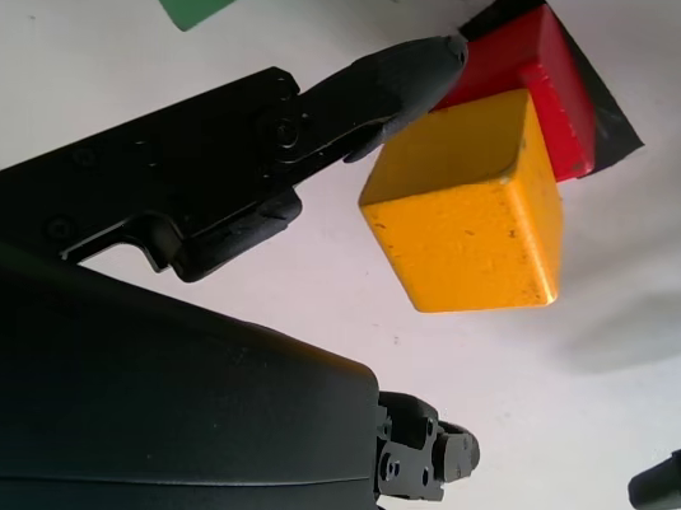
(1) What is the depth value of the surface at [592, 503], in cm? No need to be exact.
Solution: Its depth is about 42 centimetres.
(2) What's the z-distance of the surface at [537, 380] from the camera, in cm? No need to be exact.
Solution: Depth: 33 centimetres.
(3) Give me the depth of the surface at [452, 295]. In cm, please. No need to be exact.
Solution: Maybe 16 centimetres.
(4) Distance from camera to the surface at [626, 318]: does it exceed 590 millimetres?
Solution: Nope
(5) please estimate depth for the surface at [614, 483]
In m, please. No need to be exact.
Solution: That's 0.39 metres.
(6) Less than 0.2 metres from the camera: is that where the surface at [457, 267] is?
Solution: Yep
